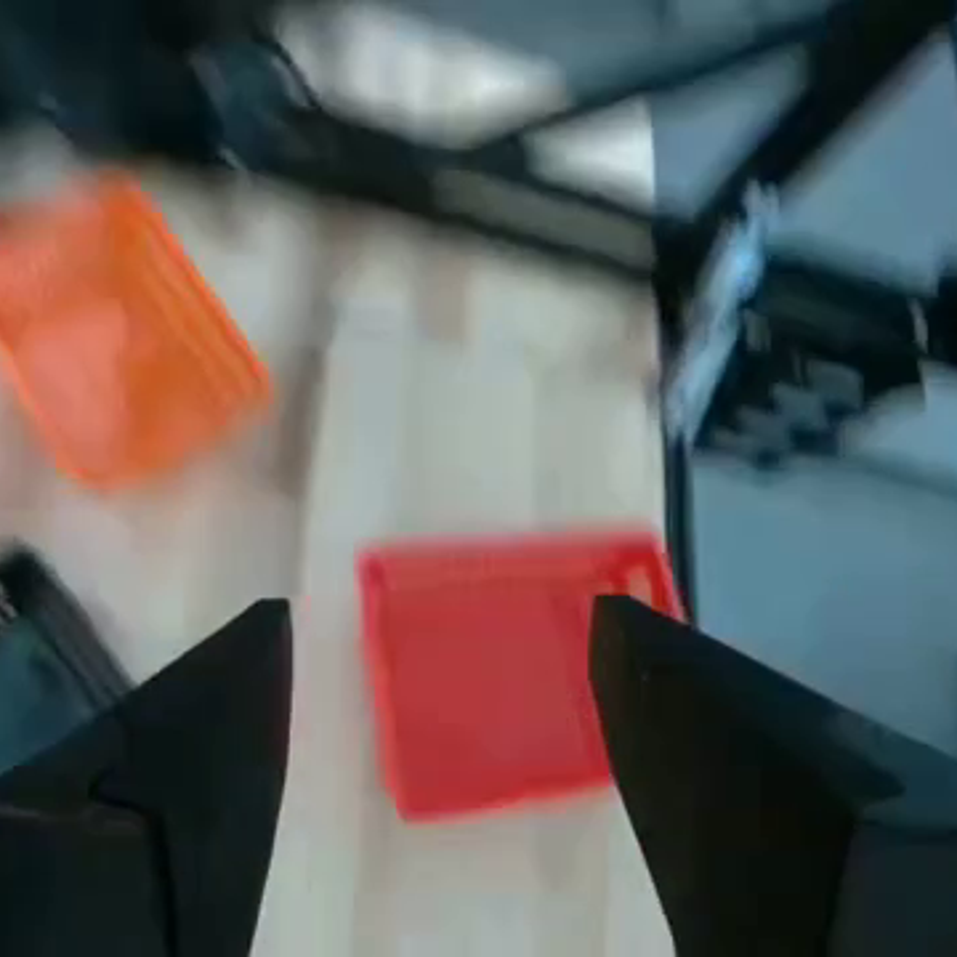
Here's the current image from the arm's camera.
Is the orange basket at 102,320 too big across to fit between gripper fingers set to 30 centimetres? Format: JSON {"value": false}
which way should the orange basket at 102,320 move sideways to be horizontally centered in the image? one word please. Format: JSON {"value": "right"}
